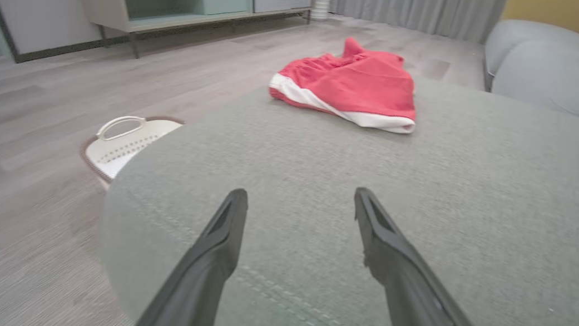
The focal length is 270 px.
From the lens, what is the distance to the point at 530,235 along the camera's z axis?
17.4cm

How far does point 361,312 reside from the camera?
0.146m

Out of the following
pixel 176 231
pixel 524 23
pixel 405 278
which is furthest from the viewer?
pixel 524 23

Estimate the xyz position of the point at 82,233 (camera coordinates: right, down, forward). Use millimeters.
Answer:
(-465, 159, 607)

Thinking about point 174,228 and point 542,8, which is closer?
point 174,228

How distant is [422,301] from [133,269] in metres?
0.227

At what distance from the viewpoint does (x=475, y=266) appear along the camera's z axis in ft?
0.526

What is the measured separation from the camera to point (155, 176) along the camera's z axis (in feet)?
0.791

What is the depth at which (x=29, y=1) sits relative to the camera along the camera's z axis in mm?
1350

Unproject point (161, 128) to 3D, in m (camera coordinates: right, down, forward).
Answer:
(-0.340, -0.090, 0.733)

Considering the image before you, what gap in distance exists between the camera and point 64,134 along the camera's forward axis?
92.1cm

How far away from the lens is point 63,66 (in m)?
1.417

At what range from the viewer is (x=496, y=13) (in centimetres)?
276.4

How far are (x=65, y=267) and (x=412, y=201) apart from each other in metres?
0.666

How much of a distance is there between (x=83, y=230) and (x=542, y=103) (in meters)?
1.088

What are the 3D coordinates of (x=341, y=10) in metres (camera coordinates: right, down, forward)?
(0.692, -2.028, 3.657)

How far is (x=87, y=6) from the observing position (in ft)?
5.017

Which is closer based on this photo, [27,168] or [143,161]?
[143,161]

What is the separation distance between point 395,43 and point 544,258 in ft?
8.941

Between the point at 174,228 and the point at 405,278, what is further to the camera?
the point at 174,228

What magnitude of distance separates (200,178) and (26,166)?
877 millimetres

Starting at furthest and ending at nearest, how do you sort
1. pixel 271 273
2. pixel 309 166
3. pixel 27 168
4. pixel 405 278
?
pixel 27 168 → pixel 309 166 → pixel 271 273 → pixel 405 278

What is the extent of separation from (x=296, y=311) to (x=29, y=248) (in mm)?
698
